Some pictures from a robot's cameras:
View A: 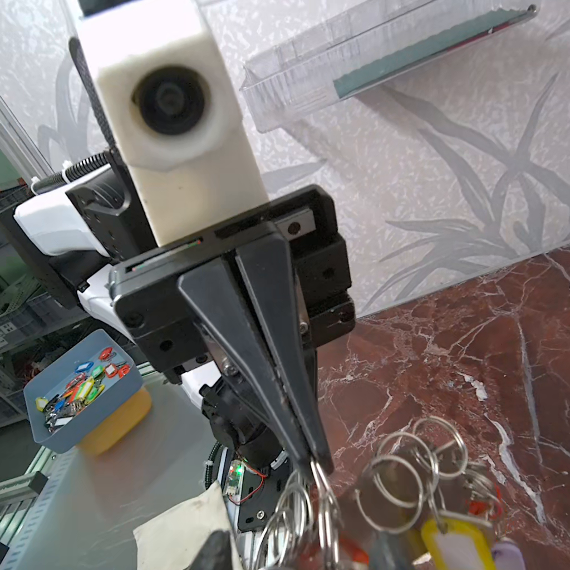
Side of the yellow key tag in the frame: right.
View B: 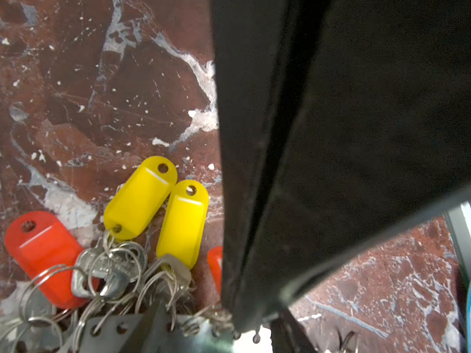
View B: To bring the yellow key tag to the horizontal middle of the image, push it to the right.
